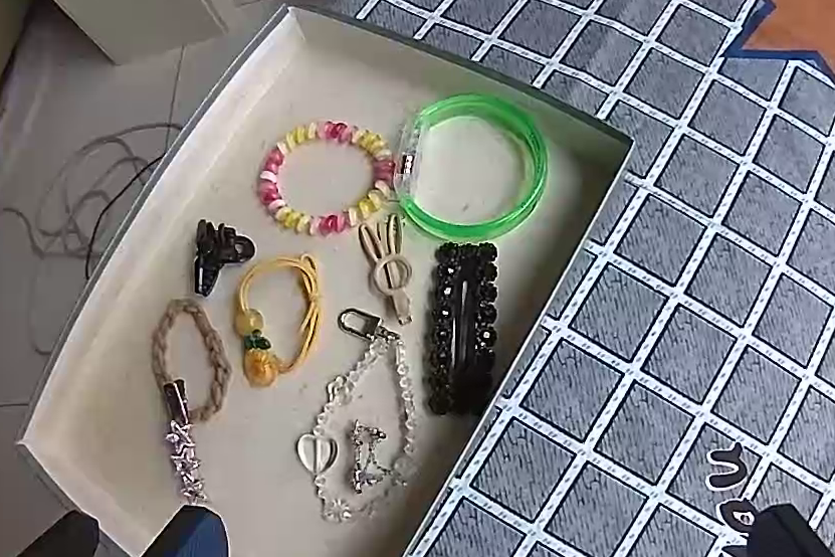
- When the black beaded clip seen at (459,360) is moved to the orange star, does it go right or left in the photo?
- Right.
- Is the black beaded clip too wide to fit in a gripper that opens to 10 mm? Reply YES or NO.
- YES.
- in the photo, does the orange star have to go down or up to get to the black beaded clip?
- Down.
